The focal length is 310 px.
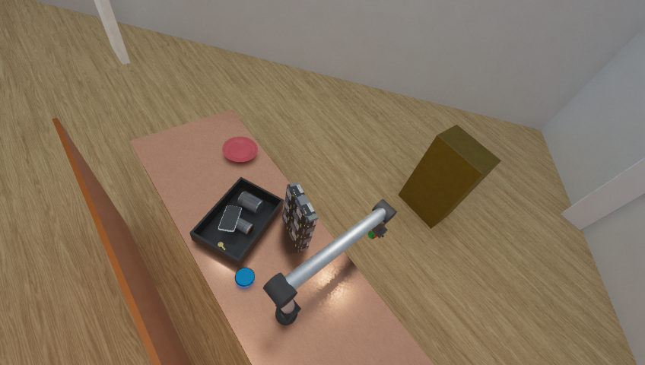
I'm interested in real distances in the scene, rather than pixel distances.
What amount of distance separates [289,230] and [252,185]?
11.76 inches

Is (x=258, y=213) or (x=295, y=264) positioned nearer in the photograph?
(x=295, y=264)

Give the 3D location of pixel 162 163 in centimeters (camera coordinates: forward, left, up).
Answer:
(166.4, 85.5, 10.4)

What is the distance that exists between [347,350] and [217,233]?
0.771 metres

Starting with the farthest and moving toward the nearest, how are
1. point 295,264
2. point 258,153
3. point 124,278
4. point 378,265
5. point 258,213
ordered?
point 378,265 → point 258,153 → point 258,213 → point 295,264 → point 124,278

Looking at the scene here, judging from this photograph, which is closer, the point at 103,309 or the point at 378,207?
the point at 378,207

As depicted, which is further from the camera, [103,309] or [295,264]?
[103,309]

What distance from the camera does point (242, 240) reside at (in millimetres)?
1479

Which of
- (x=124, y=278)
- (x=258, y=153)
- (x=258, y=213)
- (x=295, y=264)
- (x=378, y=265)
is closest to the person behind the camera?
(x=124, y=278)

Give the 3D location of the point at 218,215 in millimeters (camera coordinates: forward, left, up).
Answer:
(1535, 512, -163)

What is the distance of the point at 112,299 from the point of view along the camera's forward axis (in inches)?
75.11

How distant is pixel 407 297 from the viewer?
88.44 inches

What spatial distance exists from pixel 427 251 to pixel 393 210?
1.427 m

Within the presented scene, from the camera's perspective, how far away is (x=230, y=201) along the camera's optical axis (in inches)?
62.72

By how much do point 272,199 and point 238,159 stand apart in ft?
1.142

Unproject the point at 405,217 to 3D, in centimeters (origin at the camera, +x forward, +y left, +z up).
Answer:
(266.7, -70.7, -30.3)

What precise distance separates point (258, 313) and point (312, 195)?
4.632ft

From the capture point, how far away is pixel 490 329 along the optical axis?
2.215 meters

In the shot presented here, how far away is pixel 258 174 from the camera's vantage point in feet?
5.677

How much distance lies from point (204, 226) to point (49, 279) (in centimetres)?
126.8

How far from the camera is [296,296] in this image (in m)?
1.371

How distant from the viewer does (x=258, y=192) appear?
161.5 cm

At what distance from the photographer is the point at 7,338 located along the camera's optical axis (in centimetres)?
170.5
